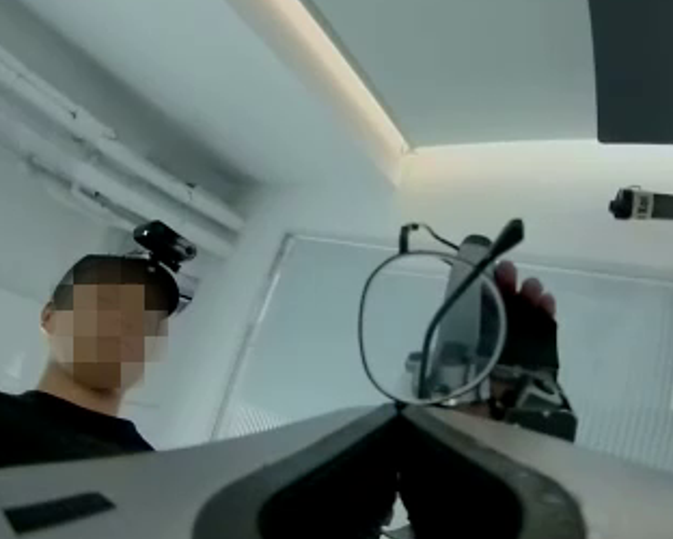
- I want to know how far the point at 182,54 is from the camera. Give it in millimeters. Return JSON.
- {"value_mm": 962}
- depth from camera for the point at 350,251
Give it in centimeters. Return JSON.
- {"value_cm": 139.9}
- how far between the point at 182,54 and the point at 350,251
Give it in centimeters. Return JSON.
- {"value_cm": 98.3}
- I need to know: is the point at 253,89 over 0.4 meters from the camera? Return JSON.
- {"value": true}
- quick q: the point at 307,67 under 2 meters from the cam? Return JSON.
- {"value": true}
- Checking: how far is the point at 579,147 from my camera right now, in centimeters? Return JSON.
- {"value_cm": 82.0}
